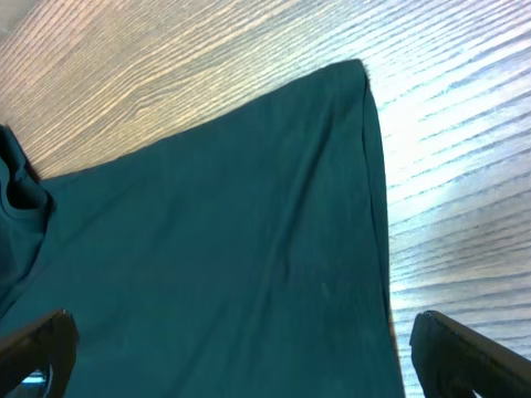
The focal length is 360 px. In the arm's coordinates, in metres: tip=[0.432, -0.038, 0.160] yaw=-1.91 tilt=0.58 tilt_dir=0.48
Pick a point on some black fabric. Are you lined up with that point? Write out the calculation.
Black fabric: pixel (204, 244)
Going straight down, the gripper lands at: (350, 238)
Offset right in the picture ≈ -0.119 m
Offset up in the picture ≈ -0.014 m
Picture right, in the arm's axes = (cos(yaw), sin(yaw)) = (cos(-1.91), sin(-1.91)) = (-0.333, -0.943)
Picture up, in the arm's axes = (-sin(yaw), cos(yaw)) = (0.943, -0.333)
Move = offset right × picture right + offset up × picture up = -0.119 × (-0.333, -0.943) + (-0.014) × (0.943, -0.333) = (0.026, 0.117) m
New position = tip + move = (0.432, -0.038) + (0.026, 0.117) = (0.458, 0.079) m
Distance to move = √(0.026² + 0.117²) = 0.120 m
Lined up (within 0.02 m)? 0.120 ≥ 0.02, so no
